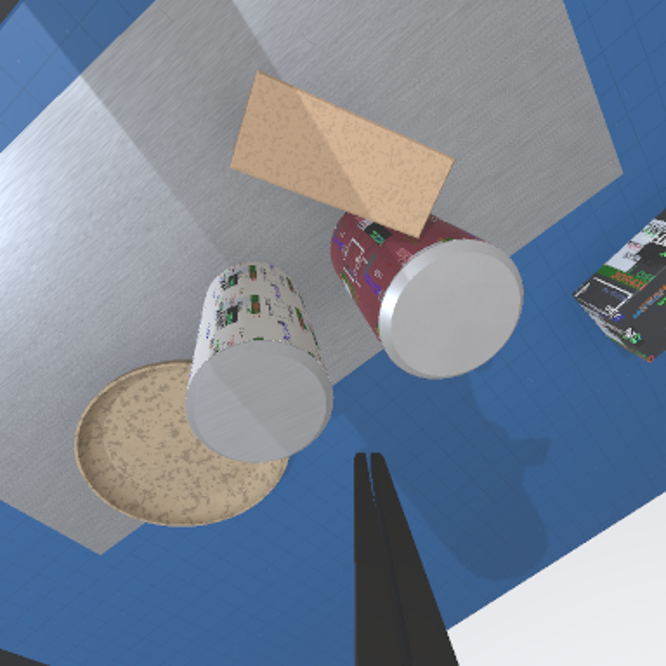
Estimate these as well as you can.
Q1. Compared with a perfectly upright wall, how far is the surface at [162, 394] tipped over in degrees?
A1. 90

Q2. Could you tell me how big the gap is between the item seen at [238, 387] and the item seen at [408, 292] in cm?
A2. 2.7

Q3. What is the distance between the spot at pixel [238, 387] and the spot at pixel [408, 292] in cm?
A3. 8.1

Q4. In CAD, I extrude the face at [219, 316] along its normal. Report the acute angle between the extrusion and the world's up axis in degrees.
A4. 90

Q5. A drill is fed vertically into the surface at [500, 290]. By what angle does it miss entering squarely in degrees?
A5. 0

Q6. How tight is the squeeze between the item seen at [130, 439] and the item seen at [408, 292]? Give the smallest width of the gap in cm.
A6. 9.2

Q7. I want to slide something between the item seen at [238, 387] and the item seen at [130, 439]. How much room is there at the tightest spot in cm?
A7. 1.0

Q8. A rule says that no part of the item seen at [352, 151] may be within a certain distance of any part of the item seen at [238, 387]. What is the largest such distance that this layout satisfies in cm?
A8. 5.9

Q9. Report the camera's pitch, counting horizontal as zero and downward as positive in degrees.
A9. 62

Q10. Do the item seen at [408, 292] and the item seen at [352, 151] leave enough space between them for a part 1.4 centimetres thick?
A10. No.

